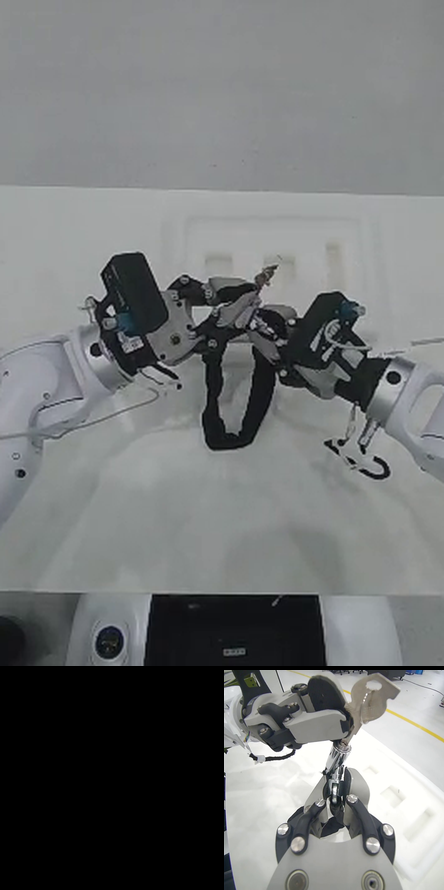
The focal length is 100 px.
Input: What's the 3D distance the point at column 303, row 877 to the point at column 255, row 839 (centimeters)? Roughly is fine.
Output: 31
Input: What's the 3D distance the point at column 336, row 881 to the point at column 411, row 868 (centimeters)? Roughly is fine.
Output: 22
Input: What's the 3D distance the point at column 282, row 803 to the point at column 249, row 869 (centimeters)? Roughly is fine.
Output: 17
Input: Are the camera and the point at column 267, row 871 less than 15 cm apart? (yes/no)
Output: no
Input: Tell me the distance from the camera to the point at column 249, row 869. I need it in centimeters. Roughly is fine.
Output: 23
